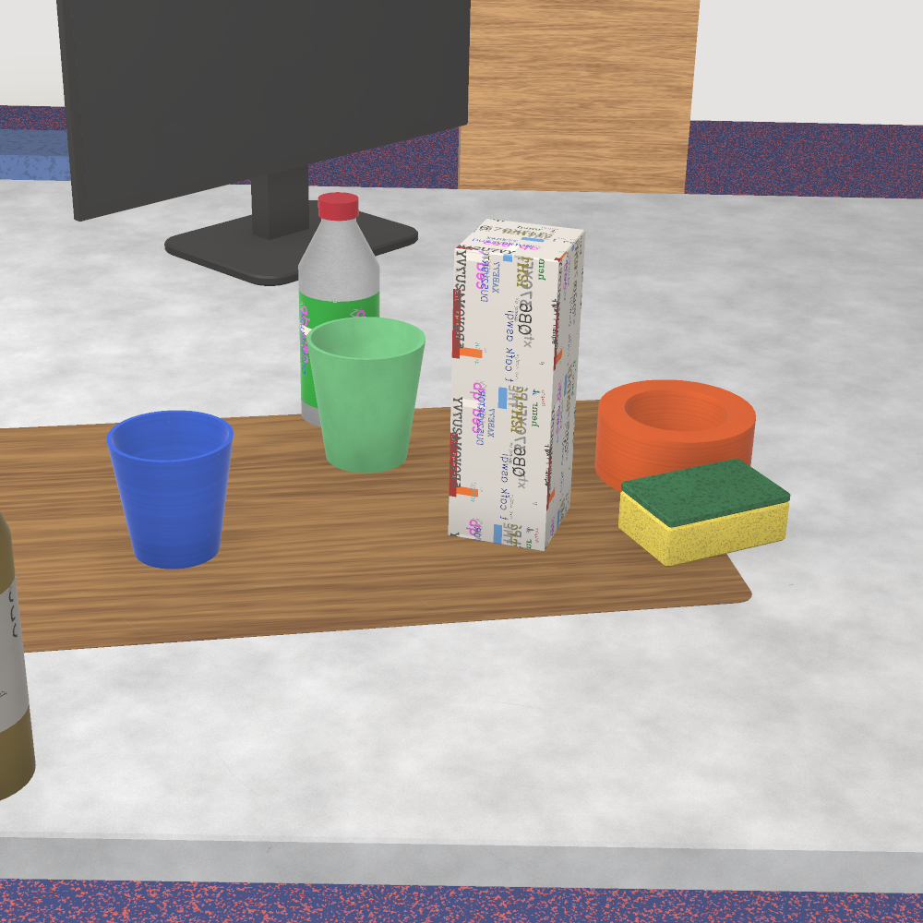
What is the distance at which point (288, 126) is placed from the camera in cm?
160.7

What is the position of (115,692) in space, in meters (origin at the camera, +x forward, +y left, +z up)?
(0.929, 0.195, -0.131)

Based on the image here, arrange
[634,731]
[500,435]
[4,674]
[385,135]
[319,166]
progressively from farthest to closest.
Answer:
[319,166]
[385,135]
[500,435]
[634,731]
[4,674]

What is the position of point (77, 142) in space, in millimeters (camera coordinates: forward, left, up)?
(1427, 334, 277)

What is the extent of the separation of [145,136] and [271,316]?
0.198 meters

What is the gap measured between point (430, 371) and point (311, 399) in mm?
146

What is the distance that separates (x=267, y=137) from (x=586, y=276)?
337mm

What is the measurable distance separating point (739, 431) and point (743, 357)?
0.892 ft

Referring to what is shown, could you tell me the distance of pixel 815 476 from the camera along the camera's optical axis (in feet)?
3.950

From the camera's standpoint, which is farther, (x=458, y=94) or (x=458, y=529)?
(x=458, y=94)

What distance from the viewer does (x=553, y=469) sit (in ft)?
3.535

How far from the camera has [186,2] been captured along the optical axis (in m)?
1.469

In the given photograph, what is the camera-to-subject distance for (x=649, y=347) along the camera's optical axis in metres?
1.431

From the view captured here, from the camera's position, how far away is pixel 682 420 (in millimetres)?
1231

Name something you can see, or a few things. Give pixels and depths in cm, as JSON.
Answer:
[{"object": "box", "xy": [514, 381], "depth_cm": 104.5}]

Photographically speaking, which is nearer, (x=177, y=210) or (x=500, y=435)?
(x=500, y=435)

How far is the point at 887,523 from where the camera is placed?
1138mm

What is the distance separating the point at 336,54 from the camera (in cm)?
162.5
